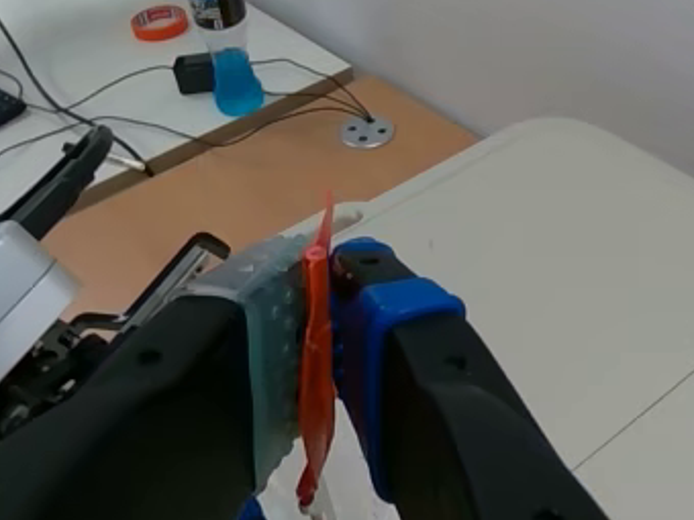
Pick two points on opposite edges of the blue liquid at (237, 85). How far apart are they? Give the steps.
True span ≈ 9.0 cm
Opposite edges: (236, 49), (239, 114)
Apparent span = √((239 − 236)² + (114 − 49)²) = 65 px
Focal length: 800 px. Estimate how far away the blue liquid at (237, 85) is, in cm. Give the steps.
Distance = focal length × true span ÷ apparent span = 800 × 9.0 ÷ 65 = 110.8 cm
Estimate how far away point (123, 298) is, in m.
0.89
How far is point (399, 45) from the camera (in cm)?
110.5
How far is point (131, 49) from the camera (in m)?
1.30
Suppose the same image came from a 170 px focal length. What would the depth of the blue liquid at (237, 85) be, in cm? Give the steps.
Distance = focal length × true span ÷ apparent span = 170 × 9.0 ÷ 65 = 23.5 cm
